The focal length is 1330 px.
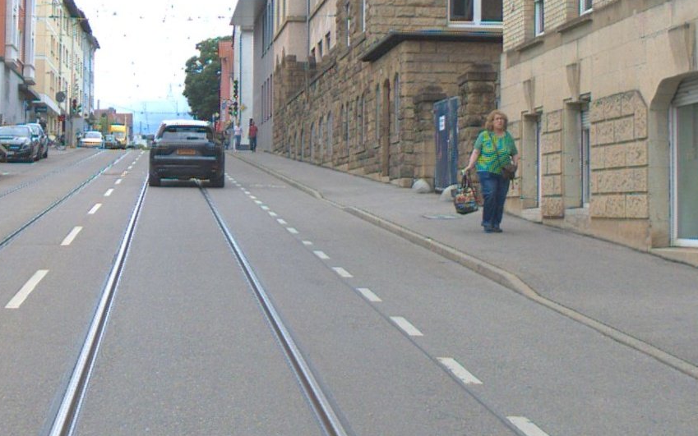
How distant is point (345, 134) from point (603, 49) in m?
25.6

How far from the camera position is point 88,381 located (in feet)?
27.4

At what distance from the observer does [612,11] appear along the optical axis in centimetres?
1805

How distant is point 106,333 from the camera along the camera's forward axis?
1023cm

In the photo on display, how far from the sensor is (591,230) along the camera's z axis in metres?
19.2

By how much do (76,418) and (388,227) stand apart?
1445cm

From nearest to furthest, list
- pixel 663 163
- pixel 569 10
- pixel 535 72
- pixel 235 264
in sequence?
pixel 235 264 < pixel 663 163 < pixel 569 10 < pixel 535 72

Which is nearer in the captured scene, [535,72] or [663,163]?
[663,163]

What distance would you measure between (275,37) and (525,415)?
64591mm

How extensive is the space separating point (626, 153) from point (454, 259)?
2799 mm

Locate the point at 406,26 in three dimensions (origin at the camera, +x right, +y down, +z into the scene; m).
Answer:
(1.67, -5.29, 38.53)

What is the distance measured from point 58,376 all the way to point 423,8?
31.3 m

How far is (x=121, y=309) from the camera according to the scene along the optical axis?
1126cm

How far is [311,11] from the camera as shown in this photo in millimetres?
64085

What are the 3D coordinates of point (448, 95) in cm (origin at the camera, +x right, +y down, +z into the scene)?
(228, -269, 3088)

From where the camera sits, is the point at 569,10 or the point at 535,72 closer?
the point at 569,10

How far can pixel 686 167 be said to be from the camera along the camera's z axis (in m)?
16.7

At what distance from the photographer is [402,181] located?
110 ft

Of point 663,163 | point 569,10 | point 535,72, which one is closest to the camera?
point 663,163

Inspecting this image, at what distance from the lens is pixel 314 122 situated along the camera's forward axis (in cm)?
5401

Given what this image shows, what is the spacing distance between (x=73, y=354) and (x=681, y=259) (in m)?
8.88

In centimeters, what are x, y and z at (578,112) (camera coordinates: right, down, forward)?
(340, -151, 2019)
